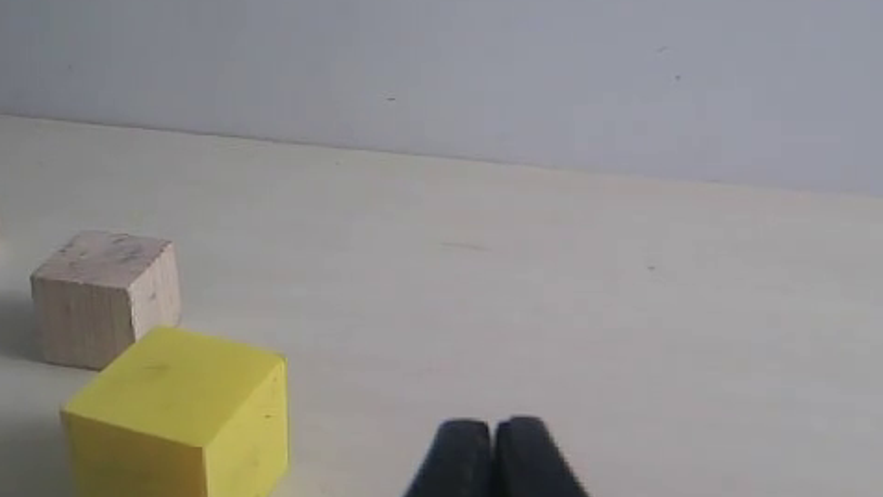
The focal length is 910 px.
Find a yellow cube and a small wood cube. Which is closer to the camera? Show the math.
Yellow cube: pixel (177, 431), depth: about 33.0 cm
Small wood cube: pixel (106, 288), depth: about 42.9 cm
Comparison: 33.0 < 42.9
Answer: yellow cube
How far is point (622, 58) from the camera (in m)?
0.65
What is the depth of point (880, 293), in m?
0.56
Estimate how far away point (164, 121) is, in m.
0.72
